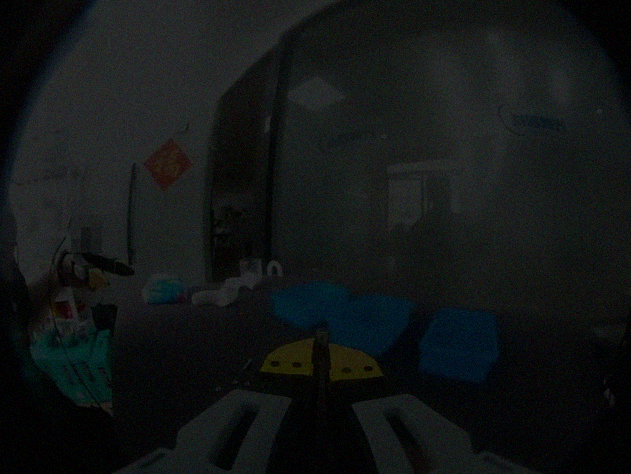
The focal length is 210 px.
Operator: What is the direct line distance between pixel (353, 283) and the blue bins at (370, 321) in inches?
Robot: Roughly 10.7 in in a straight line.
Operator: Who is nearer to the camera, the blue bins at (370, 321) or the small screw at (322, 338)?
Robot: Looks like the small screw.
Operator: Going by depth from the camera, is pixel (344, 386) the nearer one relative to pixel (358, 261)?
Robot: yes
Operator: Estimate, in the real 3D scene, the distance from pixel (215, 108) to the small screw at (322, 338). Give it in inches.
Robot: Roughly 83.4 in.
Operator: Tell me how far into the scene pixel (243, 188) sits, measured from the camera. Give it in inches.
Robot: It's about 53.5 in away.
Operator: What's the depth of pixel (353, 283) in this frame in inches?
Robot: That's 27.9 in.
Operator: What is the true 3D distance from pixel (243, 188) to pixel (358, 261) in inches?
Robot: I'd say 41.8 in.
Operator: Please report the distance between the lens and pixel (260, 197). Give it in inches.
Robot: I'd estimate 36.7 in.
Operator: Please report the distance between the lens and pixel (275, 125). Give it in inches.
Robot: Approximately 35.4 in.
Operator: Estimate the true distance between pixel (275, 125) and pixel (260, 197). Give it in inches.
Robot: They're about 14.8 in apart.
